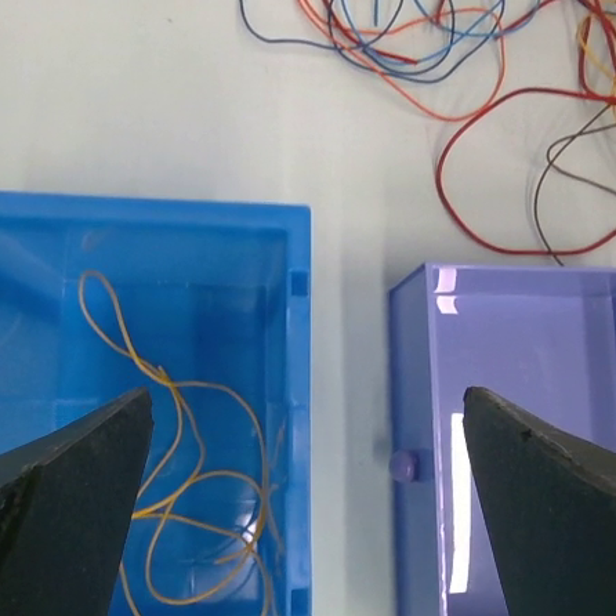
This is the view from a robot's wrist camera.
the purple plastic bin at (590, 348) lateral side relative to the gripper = right
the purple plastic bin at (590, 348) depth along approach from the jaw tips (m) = 0.150
